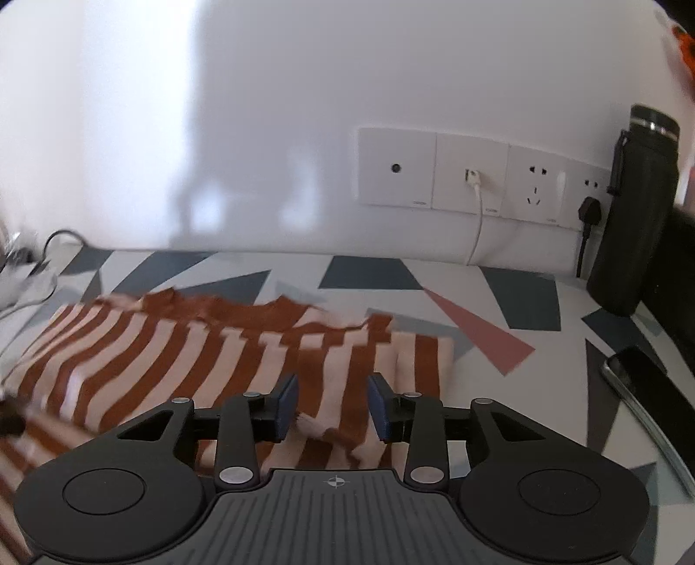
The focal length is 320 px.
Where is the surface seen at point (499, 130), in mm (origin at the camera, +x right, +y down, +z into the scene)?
(185, -192, 289)

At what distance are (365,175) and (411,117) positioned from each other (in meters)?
0.085

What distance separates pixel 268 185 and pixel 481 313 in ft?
0.910

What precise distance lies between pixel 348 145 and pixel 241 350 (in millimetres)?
244

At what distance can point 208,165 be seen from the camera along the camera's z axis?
36.4 centimetres

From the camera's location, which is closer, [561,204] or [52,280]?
[561,204]

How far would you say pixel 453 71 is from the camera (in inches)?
10.44

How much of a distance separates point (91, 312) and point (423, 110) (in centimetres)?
40.5

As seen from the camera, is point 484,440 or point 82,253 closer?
point 484,440

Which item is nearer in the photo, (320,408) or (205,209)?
(320,408)

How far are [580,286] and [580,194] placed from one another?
11.8 cm

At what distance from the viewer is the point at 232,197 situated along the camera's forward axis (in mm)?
383

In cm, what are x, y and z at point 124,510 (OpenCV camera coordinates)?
(-3.7, 3.7, 4.0)

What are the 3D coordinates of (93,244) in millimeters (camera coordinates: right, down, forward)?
(-419, -105, 457)

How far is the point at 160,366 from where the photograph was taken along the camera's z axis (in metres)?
0.221

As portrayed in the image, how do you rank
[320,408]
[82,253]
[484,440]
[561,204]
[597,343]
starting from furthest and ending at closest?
1. [82,253]
2. [561,204]
3. [597,343]
4. [320,408]
5. [484,440]

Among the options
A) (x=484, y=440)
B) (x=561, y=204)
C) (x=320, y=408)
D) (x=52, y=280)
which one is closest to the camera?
(x=484, y=440)

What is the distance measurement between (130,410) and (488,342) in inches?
11.24

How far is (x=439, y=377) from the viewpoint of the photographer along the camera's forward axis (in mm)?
208

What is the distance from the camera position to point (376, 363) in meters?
0.210

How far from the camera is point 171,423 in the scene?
7.4cm

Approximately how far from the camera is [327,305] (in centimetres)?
31.1

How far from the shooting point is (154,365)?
221mm
